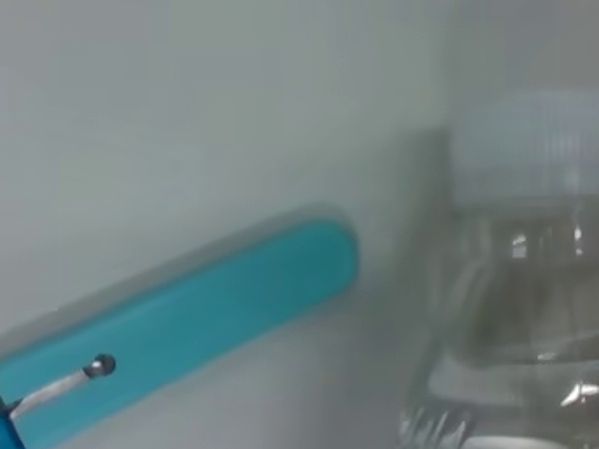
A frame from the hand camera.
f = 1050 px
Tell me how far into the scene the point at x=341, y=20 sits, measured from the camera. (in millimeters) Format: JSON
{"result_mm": 199}
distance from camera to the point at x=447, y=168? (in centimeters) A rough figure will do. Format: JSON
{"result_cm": 20}
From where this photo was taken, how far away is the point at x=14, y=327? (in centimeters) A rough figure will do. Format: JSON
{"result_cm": 19}
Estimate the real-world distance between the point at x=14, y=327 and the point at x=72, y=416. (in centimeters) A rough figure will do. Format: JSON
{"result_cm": 2}
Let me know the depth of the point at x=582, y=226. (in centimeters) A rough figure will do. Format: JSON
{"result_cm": 16}
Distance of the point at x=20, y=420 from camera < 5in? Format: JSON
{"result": false}
